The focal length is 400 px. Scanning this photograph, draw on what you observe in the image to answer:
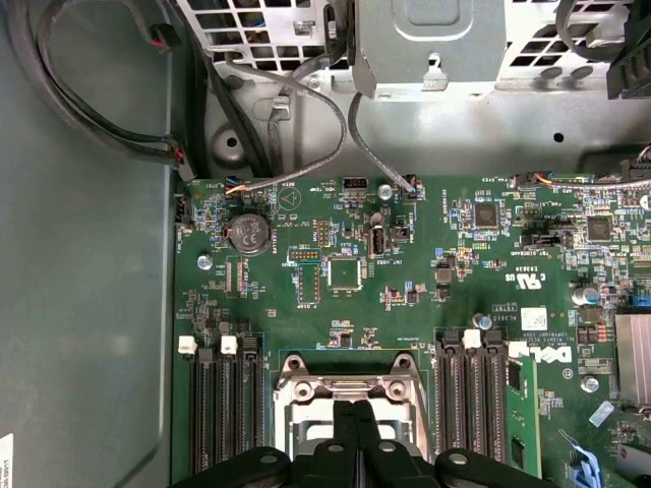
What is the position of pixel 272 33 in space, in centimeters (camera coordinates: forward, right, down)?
(19.0, -2.6, -10.3)

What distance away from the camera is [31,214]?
115 millimetres

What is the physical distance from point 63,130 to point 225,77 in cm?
12.0

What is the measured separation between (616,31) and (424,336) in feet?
0.558

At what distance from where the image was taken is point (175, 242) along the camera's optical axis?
0.214 metres

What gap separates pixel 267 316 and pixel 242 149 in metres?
0.095

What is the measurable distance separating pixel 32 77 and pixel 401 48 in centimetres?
11.1

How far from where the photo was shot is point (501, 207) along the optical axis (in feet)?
0.686

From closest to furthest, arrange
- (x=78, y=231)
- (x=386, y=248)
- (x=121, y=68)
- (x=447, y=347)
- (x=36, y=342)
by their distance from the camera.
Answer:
(x=36, y=342) < (x=78, y=231) < (x=121, y=68) < (x=447, y=347) < (x=386, y=248)

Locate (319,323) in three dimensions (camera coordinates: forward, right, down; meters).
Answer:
(0.206, -0.003, 0.038)

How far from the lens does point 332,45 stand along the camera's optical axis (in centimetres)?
15.7

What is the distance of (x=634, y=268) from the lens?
0.204 meters

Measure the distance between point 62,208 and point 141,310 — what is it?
6.7cm

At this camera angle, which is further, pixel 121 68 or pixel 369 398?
pixel 369 398

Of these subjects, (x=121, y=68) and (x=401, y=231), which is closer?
(x=121, y=68)

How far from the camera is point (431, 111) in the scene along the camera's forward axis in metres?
0.229

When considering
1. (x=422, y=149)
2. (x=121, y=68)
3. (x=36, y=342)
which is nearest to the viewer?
(x=36, y=342)

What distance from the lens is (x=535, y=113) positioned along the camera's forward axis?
8.94 inches

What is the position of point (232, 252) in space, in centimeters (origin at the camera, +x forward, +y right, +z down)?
(21.1, -4.9, 0.2)

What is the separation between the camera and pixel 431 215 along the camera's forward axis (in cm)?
21.0

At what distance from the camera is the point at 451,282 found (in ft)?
0.677

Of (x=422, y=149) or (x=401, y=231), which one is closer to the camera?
(x=401, y=231)

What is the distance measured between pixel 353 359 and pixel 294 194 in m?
0.090
